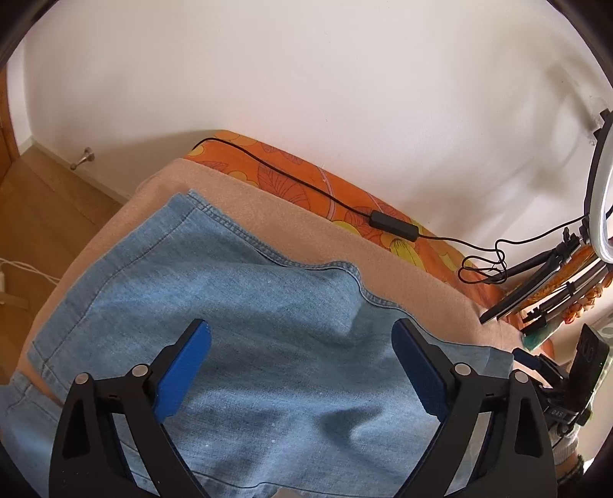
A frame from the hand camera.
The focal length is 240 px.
How much distance separates the camera from the orange flowered sheet seen at [289, 183]? 275 mm
What's nearer the camera in this picture, the point at [106, 333] or the point at [479, 296]? The point at [106, 333]
distance the orange flowered sheet seen at [289, 183] and the point at [255, 232] 92 mm
